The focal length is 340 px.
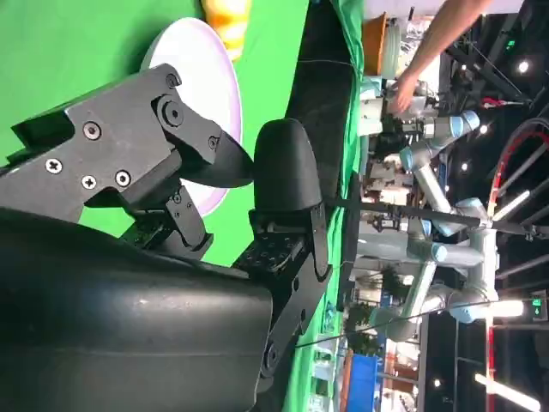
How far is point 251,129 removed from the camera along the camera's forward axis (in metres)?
0.517
